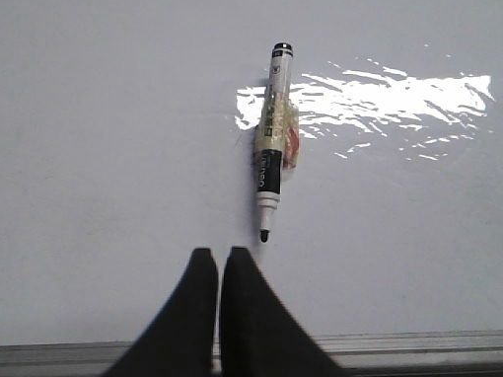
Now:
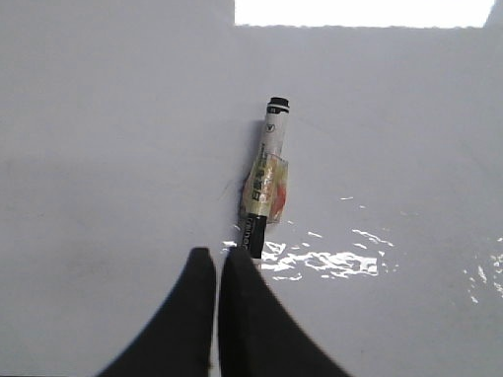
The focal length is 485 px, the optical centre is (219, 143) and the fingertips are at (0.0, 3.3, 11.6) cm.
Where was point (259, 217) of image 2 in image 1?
[274, 152]
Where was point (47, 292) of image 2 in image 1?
[56, 251]
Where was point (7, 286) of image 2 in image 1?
[13, 248]
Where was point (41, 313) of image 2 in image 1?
[49, 273]
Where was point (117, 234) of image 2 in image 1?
[129, 189]
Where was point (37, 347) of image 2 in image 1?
[43, 311]
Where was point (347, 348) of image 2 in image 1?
[387, 295]
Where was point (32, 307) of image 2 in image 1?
[38, 268]
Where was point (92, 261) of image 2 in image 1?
[103, 216]
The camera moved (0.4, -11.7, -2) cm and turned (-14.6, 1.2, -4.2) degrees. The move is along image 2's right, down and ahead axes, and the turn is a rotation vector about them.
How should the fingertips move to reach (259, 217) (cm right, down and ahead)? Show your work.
Same point in image 1: (274, 152)
Lens distortion: small
With the camera's turn undone = (274, 152) rotated by (14.6, -1.2, 4.2) degrees = (269, 30)
Parallax in y = 30 - 217 = -187 px
Pixels from centre = 30 - 143 = -113 px
Depth = (focal length * move down - pixels from centre * move ahead) / parallax = (485 * (-11.7) - (-113) * (-2)) / (-187) = (-5674.5 - 226) / (-187) = -5900.5 / (-187) = 31.6 cm
Right of the camera = (x - centre x) * depth / focal length = (259 - 219) * 31.6 / 485 = 2.6 cm
Down from the camera = (y - centre y) * depth / focal length = (217 - 143) * 31.6 / 485 = 4.8 cm
From the fingertips = (right, down, depth) - fingertips = (2.6, 4.8, 31.6) - (0.0, 3.3, 11.6) = (2.6, 1.5, 20.0) cm
Between the fingers? no
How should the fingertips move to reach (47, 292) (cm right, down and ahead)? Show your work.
Same point in image 1: (56, 251)
Lens distortion: small
With the camera's turn undone = (56, 251) rotated by (14.6, -1.2, 4.2) degrees = (45, 114)
Parallax in y = 114 - 292 = -178 px
Pixels from centre = 114 - 143 = -29 px
Depth = (focal length * move down - pixels from centre * move ahead) / parallax = (485 * (-11.7) - (-29) * (-2)) / (-178) = (-5674.5 - 58) / (-178) = -5732.5 / (-178) = 32.2 cm
Right of the camera ≈ -11.3 cm
Down from the camera ≈ 9.8 cm
From the fingertips = (right, down, depth) - fingertips = (-11.3, 9.8, 32.2) - (0.0, 3.3, 11.6) = (-11.3, 6.5, 20.6) cm
Between the fingers? no
